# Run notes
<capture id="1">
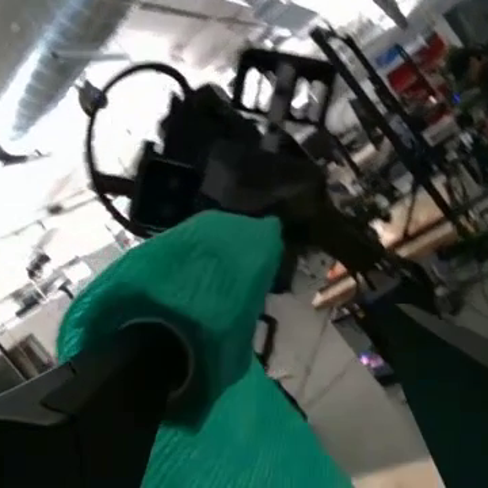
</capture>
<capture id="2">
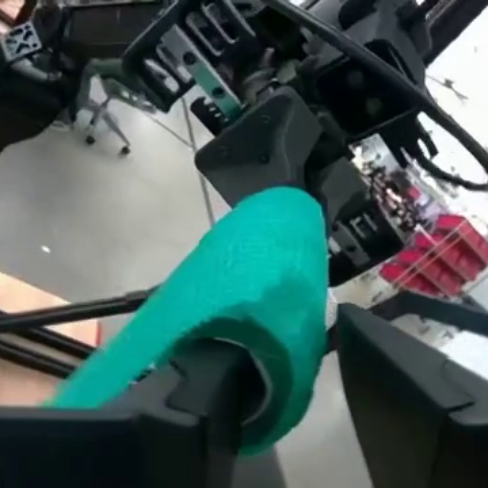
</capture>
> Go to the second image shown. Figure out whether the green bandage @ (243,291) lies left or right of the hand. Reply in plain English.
Left, that's it.
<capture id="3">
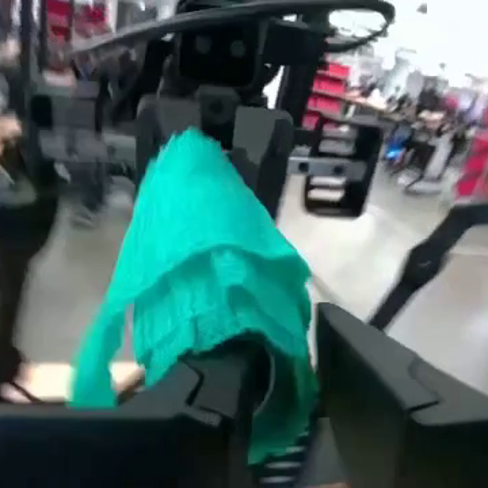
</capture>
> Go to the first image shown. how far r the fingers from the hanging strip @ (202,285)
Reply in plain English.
About 0.026m.
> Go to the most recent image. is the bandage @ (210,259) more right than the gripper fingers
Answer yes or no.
no
